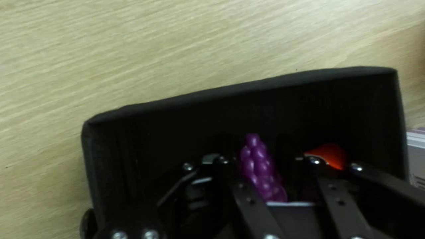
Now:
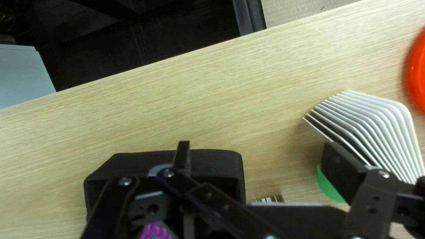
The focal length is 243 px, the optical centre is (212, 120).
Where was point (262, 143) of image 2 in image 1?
[388, 50]
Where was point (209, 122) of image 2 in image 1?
[315, 18]
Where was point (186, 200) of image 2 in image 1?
on the gripper
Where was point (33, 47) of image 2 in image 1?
out of view
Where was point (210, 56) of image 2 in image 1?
out of view
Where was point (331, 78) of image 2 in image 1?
out of view
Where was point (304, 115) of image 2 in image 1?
out of view
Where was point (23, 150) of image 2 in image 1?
out of view
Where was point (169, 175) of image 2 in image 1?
on the gripper
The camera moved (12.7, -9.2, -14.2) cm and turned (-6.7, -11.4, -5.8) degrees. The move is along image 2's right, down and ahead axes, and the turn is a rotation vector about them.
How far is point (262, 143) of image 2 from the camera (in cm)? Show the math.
In image 1: (388, 50)
Lens distortion: small
With the camera's turn undone = (388, 50) rotated by (6.7, 11.4, 5.8) degrees = (496, 26)
Disparity in x = 496 - 262 = 234 px
Pixels from centre = 496 - 212 = 284 px
Depth = (focal length × move right - pixels from centre × move ahead) / disparity = (243 × 12.7 - 284 × (-14.2)) / 234 = (3086.1 - (-4032.8)) / 234 = 7118.9 / 234 = 30.4 cm
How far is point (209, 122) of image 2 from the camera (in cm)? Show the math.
In image 1: (315, 18)
Lens distortion: small
With the camera's turn undone = (315, 18) rotated by (6.7, 11.4, 5.8) degrees = (401, -17)
Disparity in x = 401 - 209 = 192 px
Pixels from centre = 401 - 212 = 189 px
Depth = (focal length × move right - pixels from centre × move ahead) / disparity = (243 × 12.7 - 189 × (-14.2)) / 192 = (3086.1 - (-2683.8)) / 192 = 5769.9 / 192 = 30.1 cm
